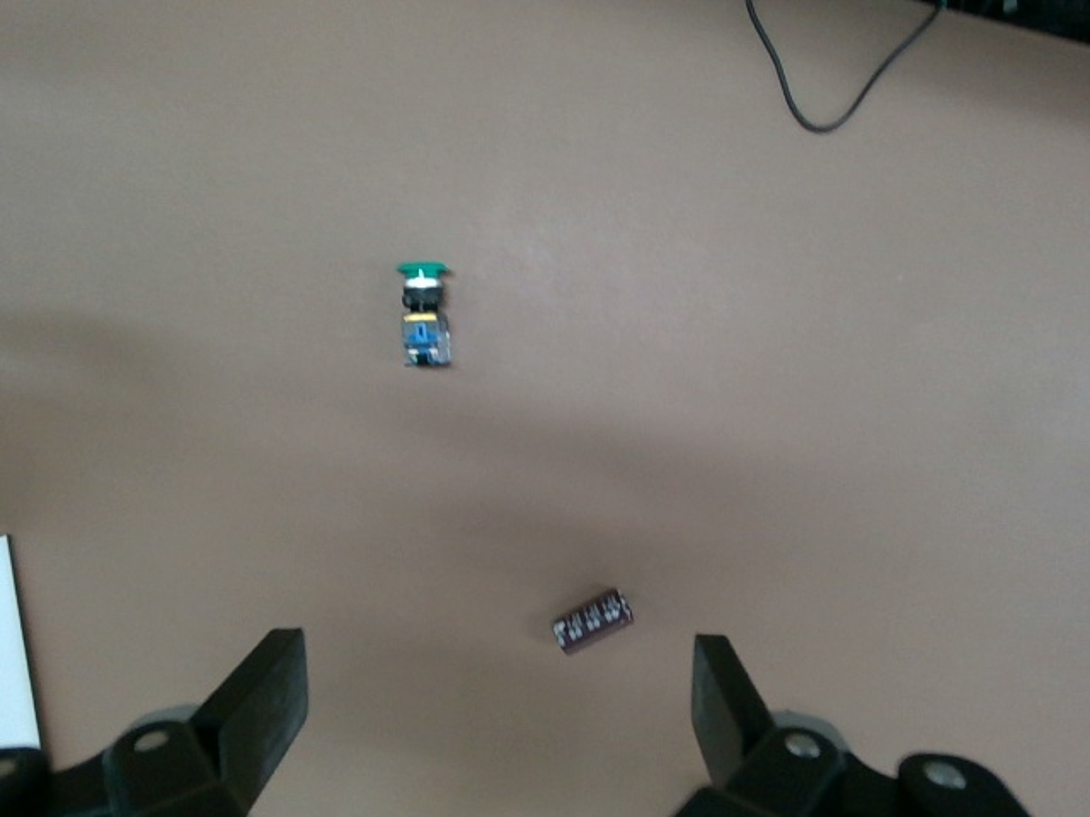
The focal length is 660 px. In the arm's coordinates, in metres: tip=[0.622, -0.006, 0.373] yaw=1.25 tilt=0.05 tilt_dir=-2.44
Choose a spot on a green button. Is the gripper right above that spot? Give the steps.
Green button: pixel (423, 315)
Where the gripper would land: (552, 443)
Offset right in the picture: about -0.094 m
Offset up in the picture: about 0.103 m
Picture right, in the arm's axes = (cos(yaw), sin(yaw)) = (cos(1.25), sin(1.25)) = (0.315, 0.949)
Picture up, in the arm's axes = (-sin(yaw), cos(yaw)) = (-0.949, 0.315)
Move = offset right * picture right + offset up * picture up = -0.094 * (0.315, 0.949) + 0.103 * (-0.949, 0.315) = (-0.127, -0.057) m
New position = tip + move = (0.622, -0.006) + (-0.127, -0.057) = (0.495, -0.063) m
Length of the move = sqrt((-0.127)^2 + (-0.057)^2) = 0.139 m
Lined up (within 0.02 m)? 0.139 >= 0.02, so no
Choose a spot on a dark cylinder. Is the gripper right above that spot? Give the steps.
Dark cylinder: pixel (590, 622)
Where the gripper would land: (552, 443)
Offset right in the picture: about 0.029 m
Offset up in the picture: about -0.146 m
Picture right, in the arm's axes = (cos(yaw), sin(yaw)) = (cos(1.25), sin(1.25)) = (0.315, 0.949)
Picture up, in the arm's axes = (-sin(yaw), cos(yaw)) = (-0.949, 0.315)
Move = offset right * picture right + offset up * picture up = 0.029 * (0.315, 0.949) + (-0.146) * (-0.949, 0.315) = (0.148, -0.018) m
New position = tip + move = (0.622, -0.006) + (0.148, -0.018) = (0.770, -0.024) m
Length of the move = sqrt(0.148^2 + (-0.018)^2) = 0.149 m
Lined up (within 0.02 m)? 0.149 >= 0.02, so no
